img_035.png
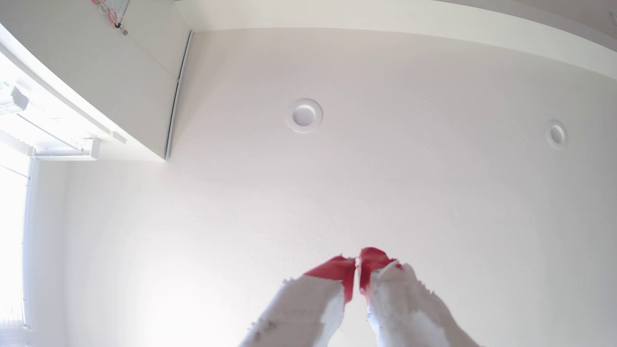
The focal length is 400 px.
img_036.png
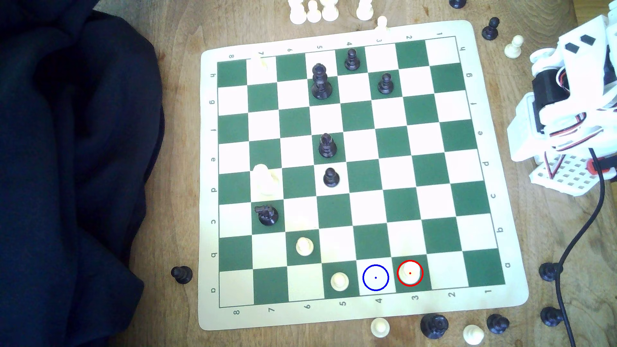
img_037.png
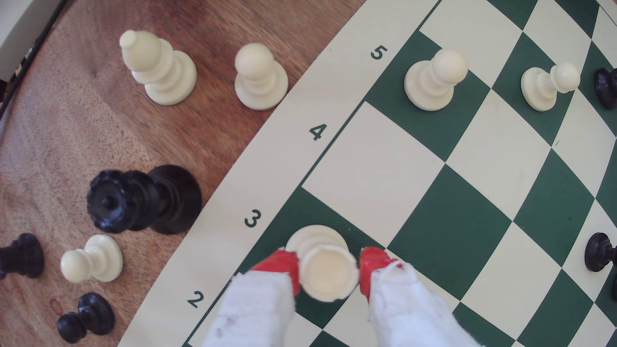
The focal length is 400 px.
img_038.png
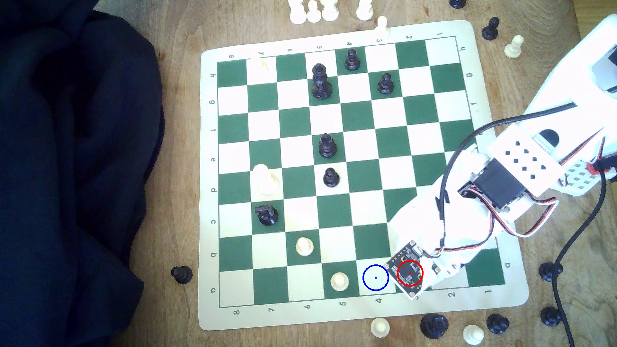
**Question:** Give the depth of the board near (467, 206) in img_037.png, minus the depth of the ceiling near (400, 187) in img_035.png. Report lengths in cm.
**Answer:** -152 centimetres

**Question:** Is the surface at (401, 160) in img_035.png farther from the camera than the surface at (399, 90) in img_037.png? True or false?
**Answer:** true

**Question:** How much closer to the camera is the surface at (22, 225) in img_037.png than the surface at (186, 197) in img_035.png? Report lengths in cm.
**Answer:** 156 centimetres

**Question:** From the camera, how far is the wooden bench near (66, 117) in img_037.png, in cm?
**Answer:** 13 centimetres

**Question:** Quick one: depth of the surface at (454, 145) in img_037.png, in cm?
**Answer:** 14 centimetres

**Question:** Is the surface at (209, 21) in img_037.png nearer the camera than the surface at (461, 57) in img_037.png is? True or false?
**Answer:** false

